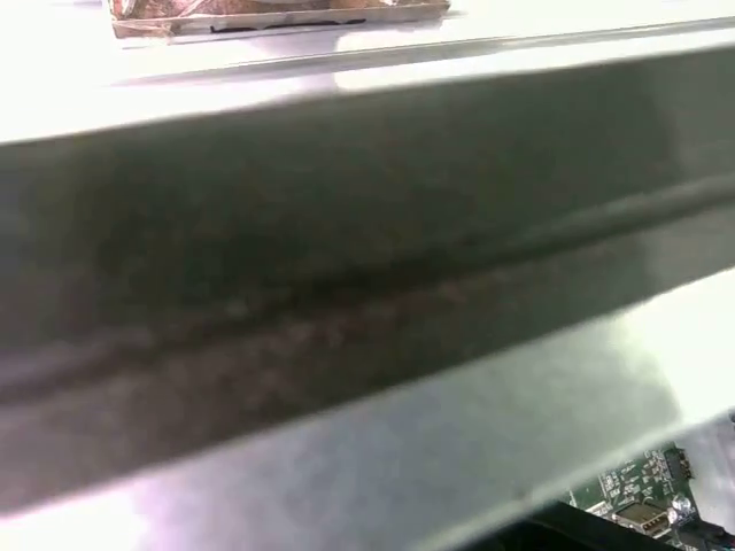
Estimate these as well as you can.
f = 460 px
What depth would a depth sensor at the camera report for point (717, 451)? Reply in plain English.
From the lens, point (717, 451) is about 22.2 cm away.
Report the depth difference of point (486, 54) with respect to point (165, 62). Reply in plain English.
Behind point (165, 62), at a greater camera distance, sits point (486, 54), by 4.5 cm.
How far does point (528, 25) lie from the point of view of this shot? Reply in plain English.
The distance between the lens and point (528, 25) is 25.2 cm.
Let me know the depth of point (611, 46). Reply in plain English.
Seen from the camera, point (611, 46) lies at a depth of 26.4 cm.
Checking: how far is point (710, 22) from my camera right now? Reply in plain English.
The depth at point (710, 22) is 28.6 cm.
Say the depth of point (263, 28). Reply in plain English.
From the lens, point (263, 28) is about 21.0 cm away.
